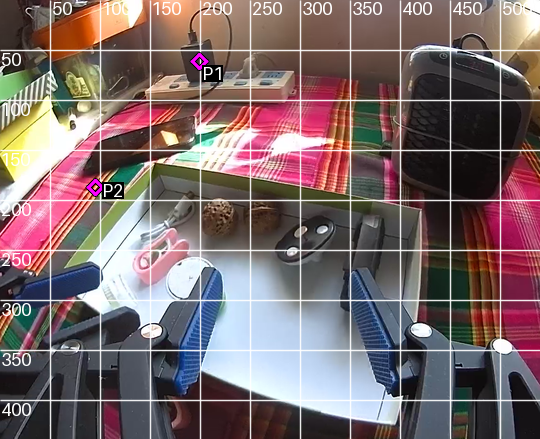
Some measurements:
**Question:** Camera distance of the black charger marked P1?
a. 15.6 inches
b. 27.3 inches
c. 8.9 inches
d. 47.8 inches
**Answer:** a.

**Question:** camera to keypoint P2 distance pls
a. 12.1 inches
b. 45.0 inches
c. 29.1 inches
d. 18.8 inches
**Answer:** a.

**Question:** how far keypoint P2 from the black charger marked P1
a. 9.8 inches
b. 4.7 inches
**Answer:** a.

